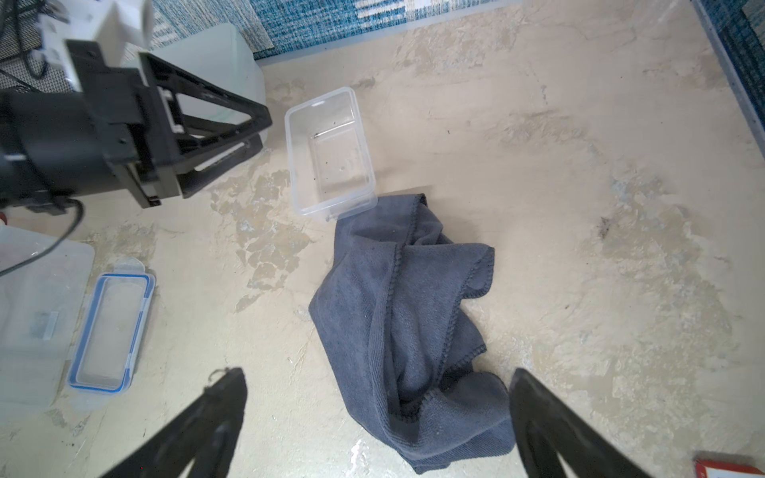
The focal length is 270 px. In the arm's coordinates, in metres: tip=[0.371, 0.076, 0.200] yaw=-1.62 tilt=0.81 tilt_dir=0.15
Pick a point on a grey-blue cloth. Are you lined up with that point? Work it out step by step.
Grey-blue cloth: pixel (397, 314)
Going straight down, the gripper lands at: (413, 359)
Gap right in the image ≈ -0.012 m
Gap up in the image ≈ 0.032 m
Image right, in the arm's axes = (cos(yaw), sin(yaw)) = (cos(-1.62), sin(-1.62)) = (-0.049, -0.999)
Image up, in the arm's axes = (-sin(yaw), cos(yaw)) = (0.999, -0.049)
Move = gap right × image right + gap up × image up = -0.012 × (-0.049, -0.999) + 0.032 × (0.999, -0.049) = (0.033, 0.010) m
New position = tip + move = (0.371, 0.076) + (0.033, 0.010) = (0.404, 0.086) m
Length of the move = √(0.033² + 0.010²) = 0.034 m
Lined up (within 0.02 m)? 0.034 ≥ 0.02, so no
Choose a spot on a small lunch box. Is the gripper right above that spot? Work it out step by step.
Small lunch box: pixel (331, 153)
Going straight down, the gripper lands at: (413, 359)
Gap right in the image ≈ -0.102 m
Gap up in the image ≈ 0.224 m
Image right, in the arm's axes = (cos(yaw), sin(yaw)) = (cos(-1.62), sin(-1.62)) = (-0.049, -0.999)
Image up, in the arm's axes = (-sin(yaw), cos(yaw)) = (0.999, -0.049)
Move = gap right × image right + gap up × image up = -0.102 × (-0.049, -0.999) + 0.224 × (0.999, -0.049) = (0.229, 0.091) m
New position = tip + move = (0.371, 0.076) + (0.229, 0.091) = (0.600, 0.167) m
Length of the move = √(0.229² + 0.091²) = 0.246 m
Lined up (within 0.02 m)? 0.246 ≥ 0.02, so no
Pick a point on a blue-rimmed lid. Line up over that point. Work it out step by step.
Blue-rimmed lid: pixel (112, 331)
Going straight down, the gripper lands at: (413, 359)
Gap right in the image ≈ -0.395 m
Gap up in the image ≈ 0.018 m
Image right, in the arm's axes = (cos(yaw), sin(yaw)) = (cos(-1.62), sin(-1.62)) = (-0.049, -0.999)
Image up, in the arm's axes = (-sin(yaw), cos(yaw)) = (0.999, -0.049)
Move = gap right × image right + gap up × image up = -0.395 × (-0.049, -0.999) + 0.018 × (0.999, -0.049) = (0.037, 0.394) m
New position = tip + move = (0.371, 0.076) + (0.037, 0.394) = (0.408, 0.470) m
Length of the move = √(0.037² + 0.394²) = 0.396 m
Lined up before the move (within 0.02 m)? 0.396 ≥ 0.02, so no
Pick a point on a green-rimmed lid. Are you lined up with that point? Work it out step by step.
Green-rimmed lid: pixel (220, 62)
Going straight down, the gripper lands at: (413, 359)
Gap right in the image ≈ -0.220 m
Gap up in the image ≈ 0.307 m
Image right, in the arm's axes = (cos(yaw), sin(yaw)) = (cos(-1.62), sin(-1.62)) = (-0.049, -0.999)
Image up, in the arm's axes = (-sin(yaw), cos(yaw)) = (0.999, -0.049)
Move = gap right × image right + gap up × image up = -0.220 × (-0.049, -0.999) + 0.307 × (0.999, -0.049) = (0.317, 0.205) m
New position = tip + move = (0.371, 0.076) + (0.317, 0.205) = (0.688, 0.281) m
Length of the move = √(0.317² + 0.205²) = 0.378 m
Lined up (within 0.02 m)? 0.378 ≥ 0.02, so no
